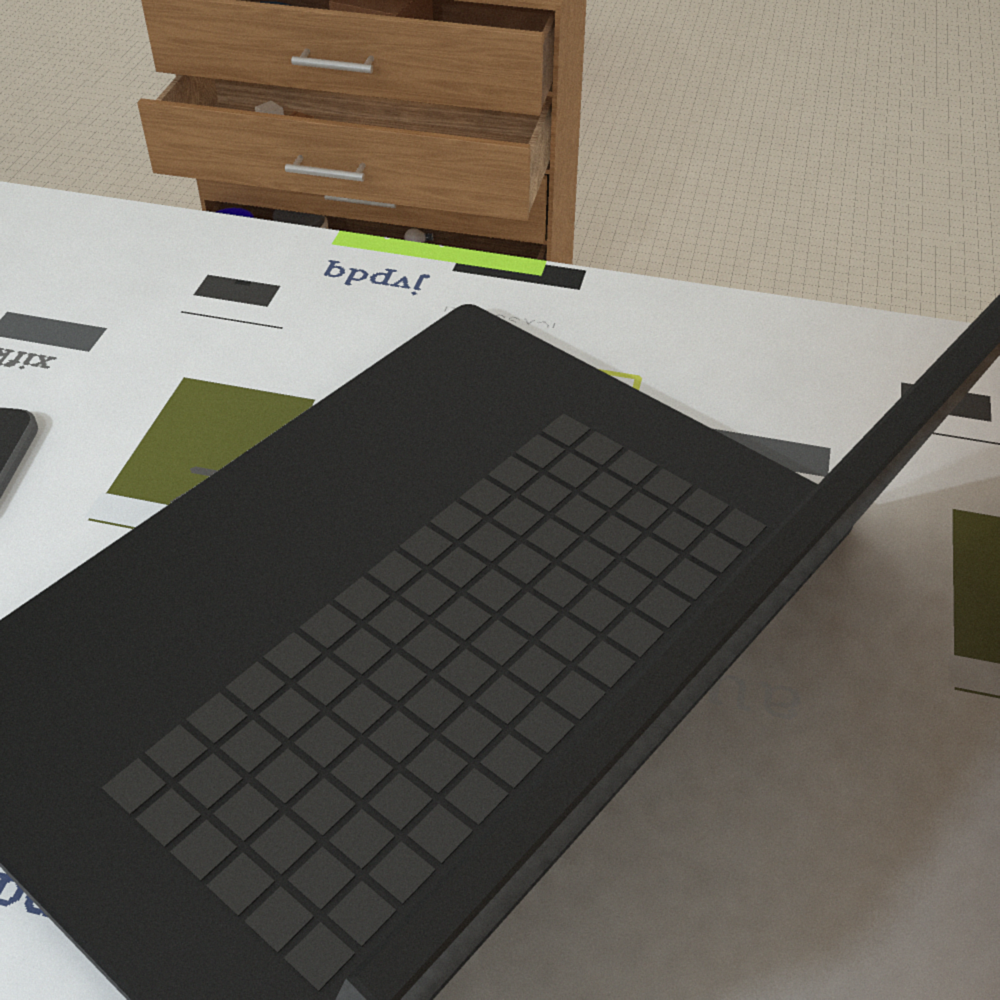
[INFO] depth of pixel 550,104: 1.726 meters
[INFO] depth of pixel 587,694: 0.460 meters
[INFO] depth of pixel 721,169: 2.485 meters
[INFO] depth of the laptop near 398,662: 0.471 meters
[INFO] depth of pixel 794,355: 0.623 meters
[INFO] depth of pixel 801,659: 0.488 meters
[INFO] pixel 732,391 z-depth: 0.603 meters
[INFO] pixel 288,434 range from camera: 0.563 meters
